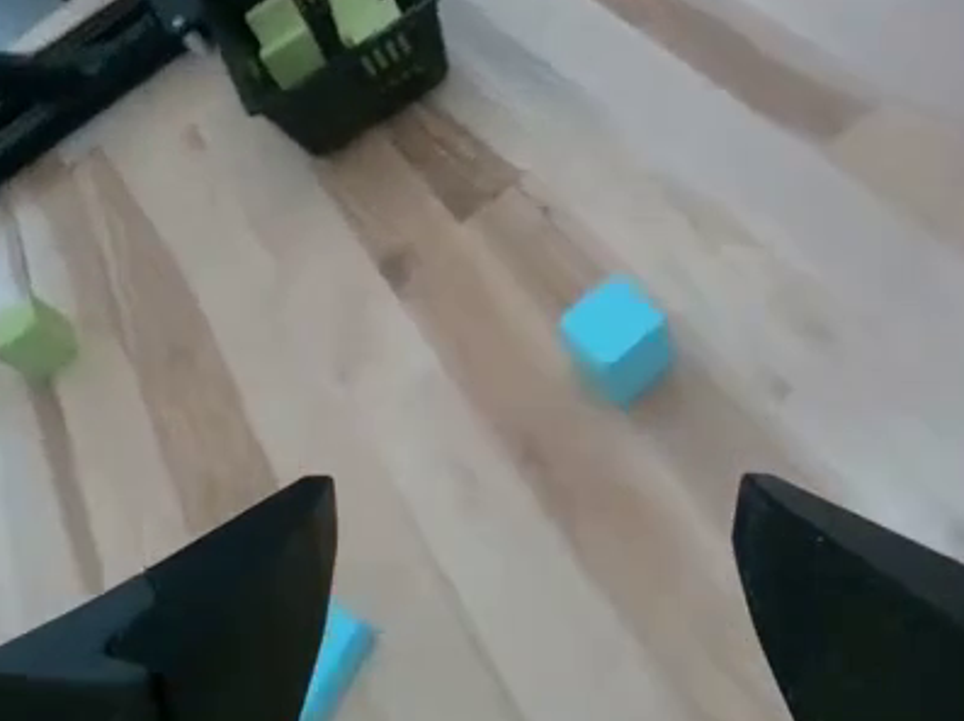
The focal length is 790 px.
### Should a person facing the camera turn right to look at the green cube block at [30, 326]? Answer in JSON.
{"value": "yes"}

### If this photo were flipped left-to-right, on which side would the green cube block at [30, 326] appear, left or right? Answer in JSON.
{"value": "right"}

